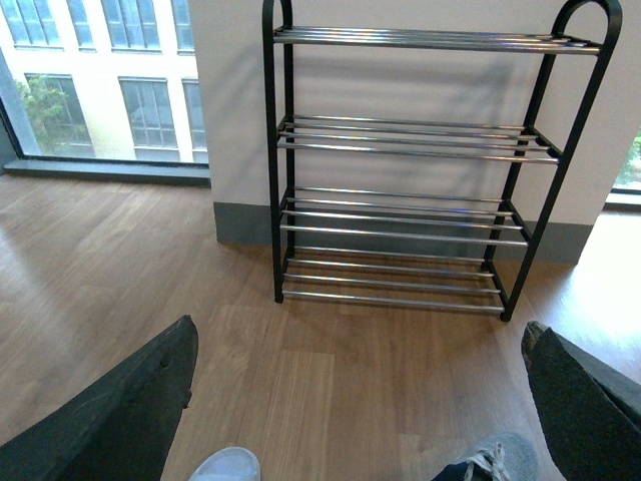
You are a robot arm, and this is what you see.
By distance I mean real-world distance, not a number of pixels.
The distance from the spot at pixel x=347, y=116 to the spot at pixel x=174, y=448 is 26.8 in.
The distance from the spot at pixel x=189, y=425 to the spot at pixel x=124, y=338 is 9.5 in.
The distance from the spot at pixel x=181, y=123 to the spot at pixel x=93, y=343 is 40.0 in.
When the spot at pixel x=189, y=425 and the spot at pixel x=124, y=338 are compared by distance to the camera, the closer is the spot at pixel x=189, y=425.
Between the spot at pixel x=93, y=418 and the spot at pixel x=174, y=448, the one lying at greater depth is the spot at pixel x=174, y=448.
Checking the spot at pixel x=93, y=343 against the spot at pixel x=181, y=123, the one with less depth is the spot at pixel x=93, y=343.
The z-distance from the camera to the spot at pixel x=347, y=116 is 33.0 in.
